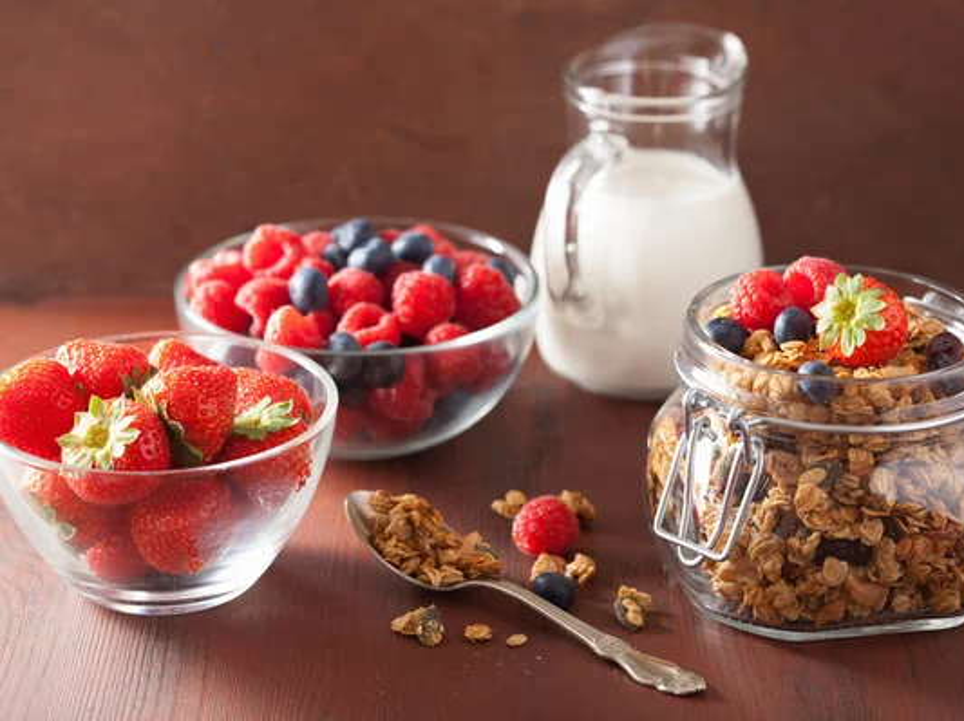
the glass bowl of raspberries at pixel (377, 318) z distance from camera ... 77.1 centimetres
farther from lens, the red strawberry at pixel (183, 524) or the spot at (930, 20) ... The spot at (930, 20)
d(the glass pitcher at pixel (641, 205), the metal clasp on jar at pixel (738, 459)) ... 18.3 centimetres
